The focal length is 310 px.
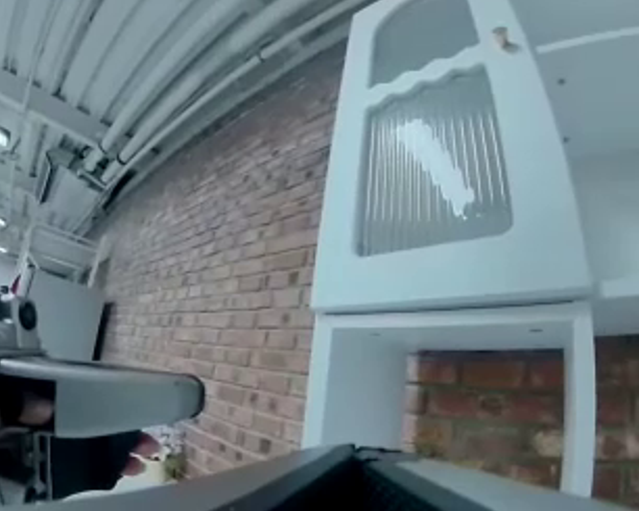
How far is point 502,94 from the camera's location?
0.311 meters

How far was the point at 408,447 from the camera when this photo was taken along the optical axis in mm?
529

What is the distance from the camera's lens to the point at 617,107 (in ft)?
1.102

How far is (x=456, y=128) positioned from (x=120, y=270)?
2.364 metres

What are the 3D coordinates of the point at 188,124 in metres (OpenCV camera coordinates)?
(-0.880, -0.888, 2.013)

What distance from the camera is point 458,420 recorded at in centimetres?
49.6

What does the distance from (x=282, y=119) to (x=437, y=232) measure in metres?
1.156

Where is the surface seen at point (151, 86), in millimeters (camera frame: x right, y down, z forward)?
(-929, -936, 1565)

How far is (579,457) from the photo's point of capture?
0.539 ft

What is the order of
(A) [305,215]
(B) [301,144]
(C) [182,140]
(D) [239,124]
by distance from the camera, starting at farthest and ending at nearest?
(C) [182,140] → (D) [239,124] → (B) [301,144] → (A) [305,215]

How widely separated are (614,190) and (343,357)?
1.716 ft

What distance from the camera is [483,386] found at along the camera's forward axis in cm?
49.0

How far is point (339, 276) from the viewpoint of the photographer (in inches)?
14.79

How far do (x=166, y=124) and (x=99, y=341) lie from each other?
5.044ft

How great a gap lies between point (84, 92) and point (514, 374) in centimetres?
311.8

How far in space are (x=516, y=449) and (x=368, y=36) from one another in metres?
0.799

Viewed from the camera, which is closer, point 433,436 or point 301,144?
point 433,436

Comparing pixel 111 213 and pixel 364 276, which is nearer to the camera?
pixel 364 276

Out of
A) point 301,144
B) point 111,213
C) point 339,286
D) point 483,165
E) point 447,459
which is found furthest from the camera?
point 111,213

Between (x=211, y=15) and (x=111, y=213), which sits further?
(x=111, y=213)

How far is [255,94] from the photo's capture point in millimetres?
1613

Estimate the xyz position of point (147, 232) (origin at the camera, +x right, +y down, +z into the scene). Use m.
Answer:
(-1.100, -0.160, 1.918)

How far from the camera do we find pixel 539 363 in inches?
17.42
